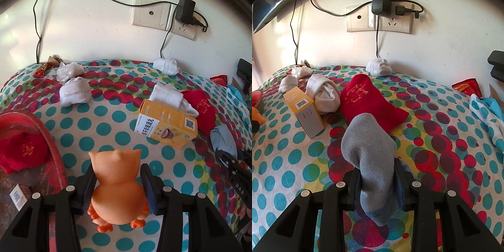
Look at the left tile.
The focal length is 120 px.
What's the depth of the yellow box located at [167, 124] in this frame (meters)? 0.147
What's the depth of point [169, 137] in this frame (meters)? 0.166
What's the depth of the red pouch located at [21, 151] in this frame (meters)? 0.119
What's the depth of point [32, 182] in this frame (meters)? 0.128
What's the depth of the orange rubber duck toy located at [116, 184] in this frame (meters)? 0.087
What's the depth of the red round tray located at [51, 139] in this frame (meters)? 0.133
